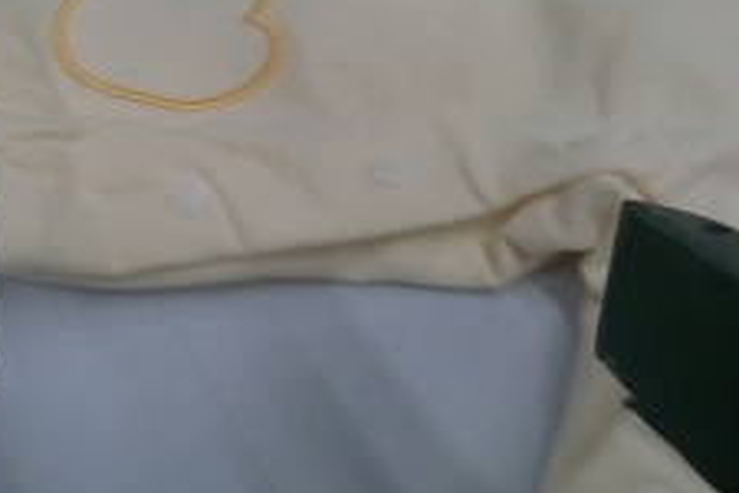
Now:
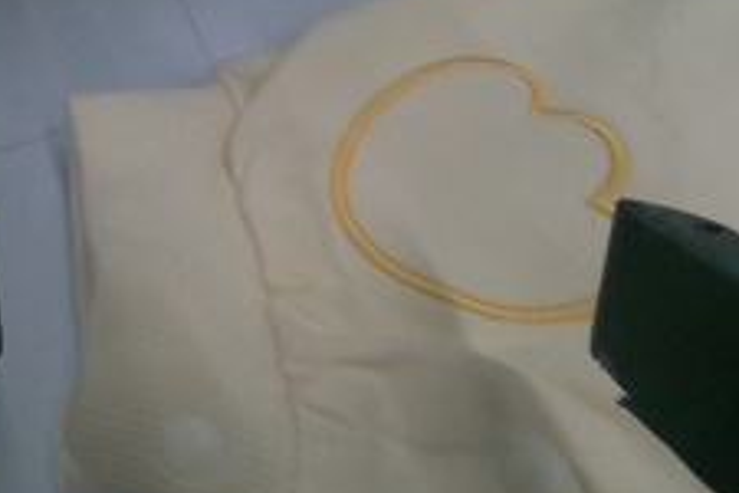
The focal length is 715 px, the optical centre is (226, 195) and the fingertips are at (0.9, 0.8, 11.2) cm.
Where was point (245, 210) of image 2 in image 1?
out of view
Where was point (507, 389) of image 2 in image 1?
[175, 149]
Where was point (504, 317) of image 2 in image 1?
[180, 108]
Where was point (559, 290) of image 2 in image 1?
[223, 84]
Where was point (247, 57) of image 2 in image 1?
out of view
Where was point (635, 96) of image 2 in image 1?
out of view
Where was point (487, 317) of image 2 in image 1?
[166, 107]
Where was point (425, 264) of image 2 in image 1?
[121, 78]
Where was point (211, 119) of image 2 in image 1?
out of view
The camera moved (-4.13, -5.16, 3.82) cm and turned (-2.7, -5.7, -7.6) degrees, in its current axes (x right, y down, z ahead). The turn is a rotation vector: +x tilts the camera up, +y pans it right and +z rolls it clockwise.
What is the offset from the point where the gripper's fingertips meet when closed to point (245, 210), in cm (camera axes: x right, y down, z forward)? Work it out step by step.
Match in image 1: out of view, so can't triangulate
Depth: about 13.2 cm
Right of the camera = (x - centre x) * depth / focal length = (245 - 226) * 13.2 / 715 = 0.4 cm
Down from the camera = (y - centre y) * depth / focal length = (210 - 195) * 13.2 / 715 = 0.3 cm
Offset = (right, down, depth) - fingertips = (0.4, 0.3, 13.2) - (0.9, 0.8, 11.2) = (-0.5, -0.5, 2.0) cm
Between the fingers? no
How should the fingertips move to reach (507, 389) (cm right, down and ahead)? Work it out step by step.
Match in image 1: (175, 149)
Lens distortion: small
Corrected for the turn = (175, 149) rotated by (2.7, 5.7, 7.6) degrees = (255, 114)
Parallax in y = 114 - 389 = -275 px
Pixels from centre = 114 - 195 = -81 px
Depth = (focal length * move down - pixels from centre * move ahead) / parallax = (715 * (-5.16) - (-81) * 3.82) / (-275) = (-3689.4 - (-309.42)) / (-275) = -3379.98 / (-275) = 12.3 cm
Right of the camera = (x - centre x) * depth / focal length = (507 - 226) * 12.3 / 715 = 4.8 cm
Down from the camera = (y - centre y) * depth / focal length = (389 - 195) * 12.3 / 715 = 3.3 cm
Offset = (right, down, depth) - fingertips = (4.8, 3.3, 12.3) - (0.9, 0.8, 11.2) = (3.9, 2.5, 1.1) cm
Between the fingers? no
